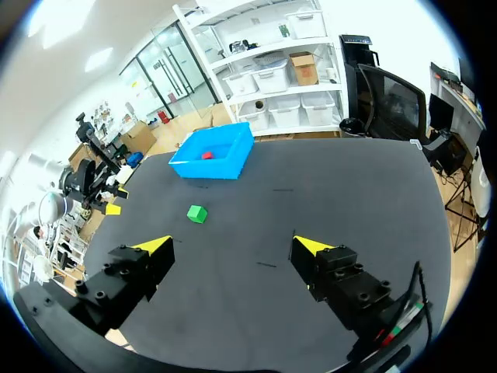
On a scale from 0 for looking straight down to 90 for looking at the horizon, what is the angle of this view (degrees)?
44
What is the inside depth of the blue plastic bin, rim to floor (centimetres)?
6.9
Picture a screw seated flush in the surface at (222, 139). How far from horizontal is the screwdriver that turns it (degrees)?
6
